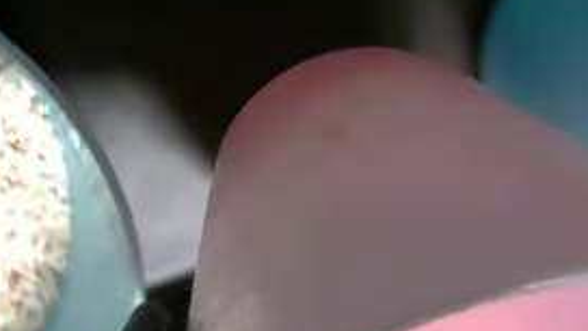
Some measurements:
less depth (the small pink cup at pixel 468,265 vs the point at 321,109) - the small pink cup at pixel 468,265
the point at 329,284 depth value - 72 mm
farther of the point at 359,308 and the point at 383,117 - the point at 383,117
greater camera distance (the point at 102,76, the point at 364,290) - the point at 102,76
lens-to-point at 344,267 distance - 73 mm
